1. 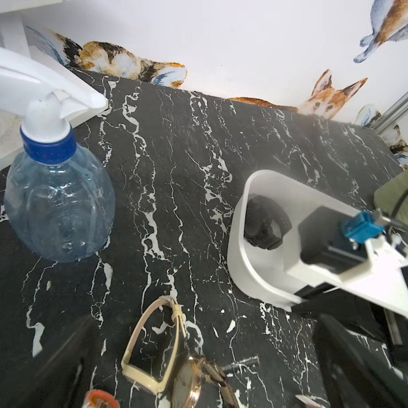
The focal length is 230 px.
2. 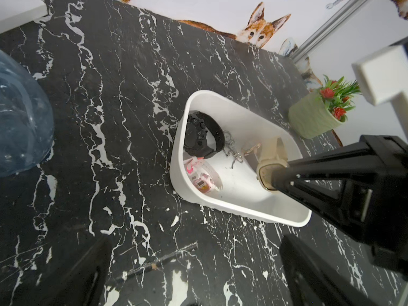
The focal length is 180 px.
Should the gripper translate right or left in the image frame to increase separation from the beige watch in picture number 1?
right
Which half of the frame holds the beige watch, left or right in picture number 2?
right
